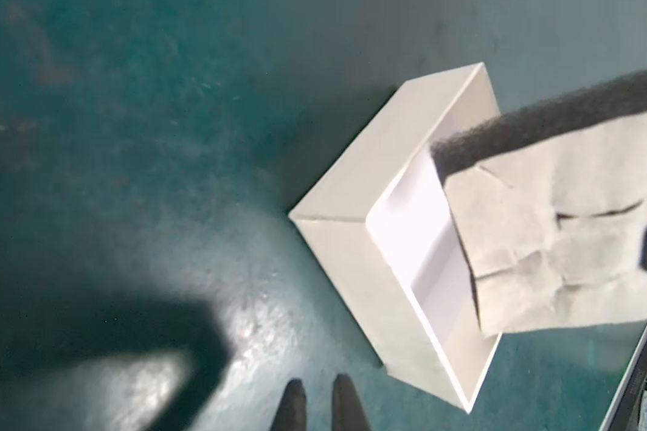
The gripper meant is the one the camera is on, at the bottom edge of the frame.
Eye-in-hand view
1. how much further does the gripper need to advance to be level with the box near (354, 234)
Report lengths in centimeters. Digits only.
2.4
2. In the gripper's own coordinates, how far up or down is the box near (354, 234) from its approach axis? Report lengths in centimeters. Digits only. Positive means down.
-2.9
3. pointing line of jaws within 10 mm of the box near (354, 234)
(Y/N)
N
